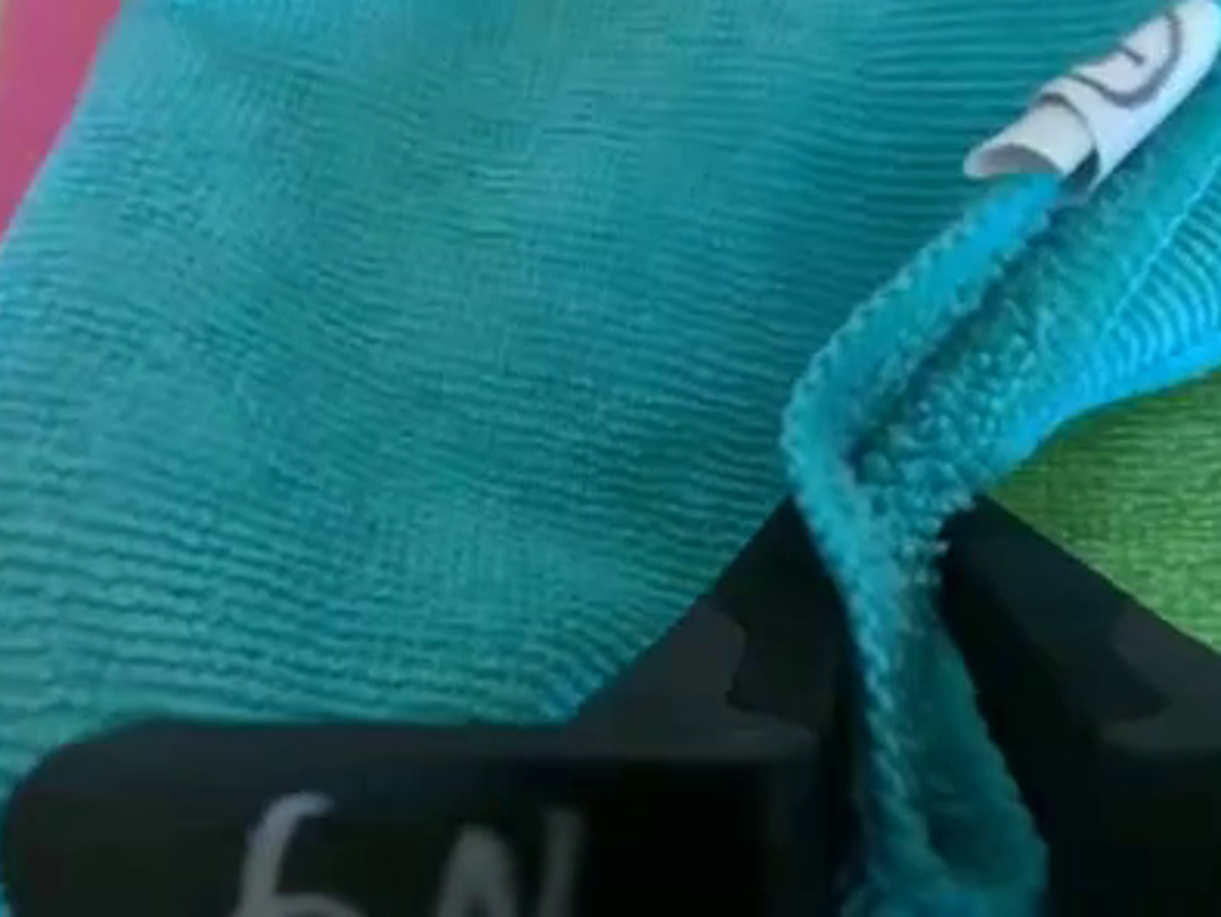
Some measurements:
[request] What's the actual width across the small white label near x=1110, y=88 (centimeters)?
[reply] 1.0 cm
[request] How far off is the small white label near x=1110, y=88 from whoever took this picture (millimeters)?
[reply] 105 mm
